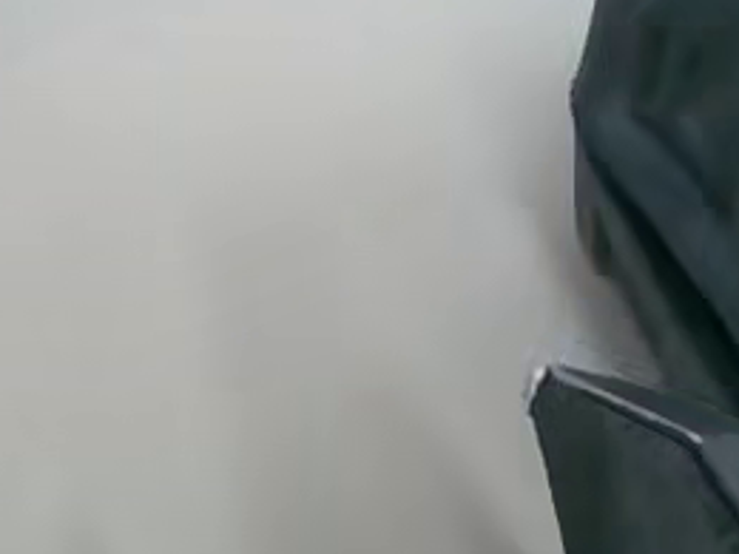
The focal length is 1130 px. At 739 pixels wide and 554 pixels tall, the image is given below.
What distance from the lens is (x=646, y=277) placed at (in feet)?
0.581

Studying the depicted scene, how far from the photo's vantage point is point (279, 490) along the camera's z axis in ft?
0.550

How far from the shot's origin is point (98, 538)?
16.2cm

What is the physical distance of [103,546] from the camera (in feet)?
0.528

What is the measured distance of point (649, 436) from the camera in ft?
0.285

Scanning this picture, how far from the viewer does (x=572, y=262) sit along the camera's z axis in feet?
0.659

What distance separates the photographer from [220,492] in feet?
0.549

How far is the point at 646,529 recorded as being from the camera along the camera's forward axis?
87 mm
